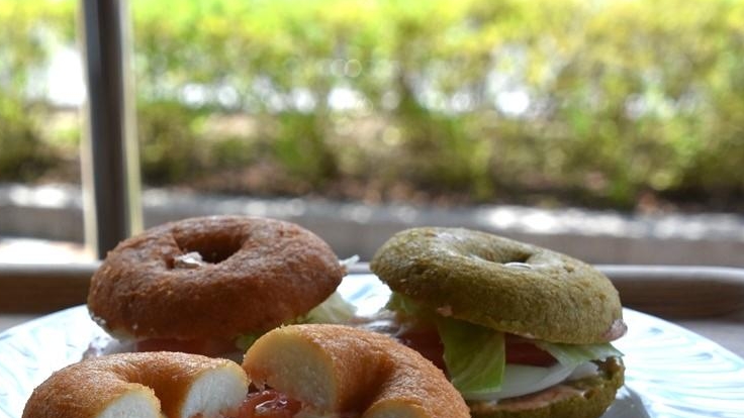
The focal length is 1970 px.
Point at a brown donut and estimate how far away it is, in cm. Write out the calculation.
Location: (212, 279)
Edges: (89, 293), (341, 265)
Span in the image = sqrt((341 - 89)^2 + (293 - 265)^2) = 254 px
Actual span ≈ 8.2 cm
Depth = focal length * actual span / span in the image = 1970 * 8.2 / 254 = 63.6 cm
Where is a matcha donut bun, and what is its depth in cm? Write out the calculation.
Location: (507, 327)
Edges: (386, 242), (612, 400)
Span in the image = sqrt((612 - 386)^2 + (400 - 242)^2) = 276 px
Actual span ≈ 8.6 cm
Depth = focal length * actual span / span in the image = 1970 * 8.6 / 276 = 61.4 cm
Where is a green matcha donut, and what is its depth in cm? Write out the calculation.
Location: (502, 284)
Edges: (376, 252), (619, 315)
Span in the image = sqrt((619 - 376)^2 + (315 - 252)^2) = 251 px
Actual span ≈ 7.8 cm
Depth = focal length * actual span / span in the image = 1970 * 7.8 / 251 = 61.2 cm
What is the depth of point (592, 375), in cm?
62.9
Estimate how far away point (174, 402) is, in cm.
55.5
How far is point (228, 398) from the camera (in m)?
0.57
